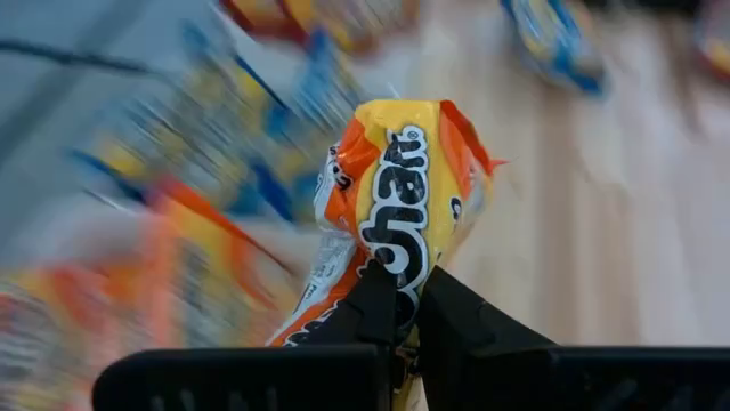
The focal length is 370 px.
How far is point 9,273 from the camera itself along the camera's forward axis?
0.208 m

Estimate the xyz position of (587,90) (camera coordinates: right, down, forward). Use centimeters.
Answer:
(24.0, -12.9, 40.1)

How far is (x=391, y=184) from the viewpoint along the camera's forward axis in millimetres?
93

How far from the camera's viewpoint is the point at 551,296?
28.8 cm

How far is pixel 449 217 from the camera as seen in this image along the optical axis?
0.096m

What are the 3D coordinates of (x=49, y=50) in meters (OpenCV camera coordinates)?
(-1.394, -0.689, 1.595)

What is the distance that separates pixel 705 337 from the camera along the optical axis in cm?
27.3

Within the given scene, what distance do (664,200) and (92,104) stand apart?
180.3 cm

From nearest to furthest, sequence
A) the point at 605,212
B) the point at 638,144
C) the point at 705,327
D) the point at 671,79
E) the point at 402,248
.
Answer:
1. the point at 402,248
2. the point at 705,327
3. the point at 605,212
4. the point at 638,144
5. the point at 671,79

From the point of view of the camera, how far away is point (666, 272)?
29.8cm

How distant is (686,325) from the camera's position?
27.6cm

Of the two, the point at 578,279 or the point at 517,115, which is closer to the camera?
the point at 578,279

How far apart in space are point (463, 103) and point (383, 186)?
332 mm

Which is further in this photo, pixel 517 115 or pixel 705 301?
pixel 517 115

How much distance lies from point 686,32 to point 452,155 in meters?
0.545

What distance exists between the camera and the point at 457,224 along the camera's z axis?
0.100 meters

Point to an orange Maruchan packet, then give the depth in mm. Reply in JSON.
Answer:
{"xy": [392, 206], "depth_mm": 92}

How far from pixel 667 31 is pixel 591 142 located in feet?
0.750
